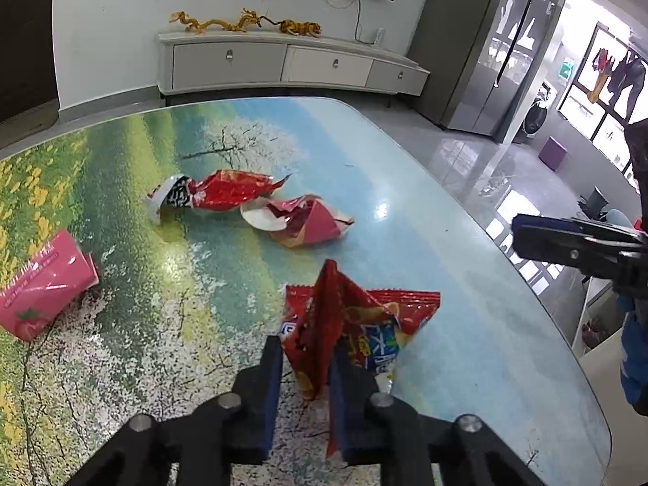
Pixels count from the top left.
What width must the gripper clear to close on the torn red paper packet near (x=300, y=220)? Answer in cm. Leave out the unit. 3.0
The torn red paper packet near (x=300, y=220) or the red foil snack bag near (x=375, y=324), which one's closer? red foil snack bag
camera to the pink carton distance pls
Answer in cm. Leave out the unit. 11.3
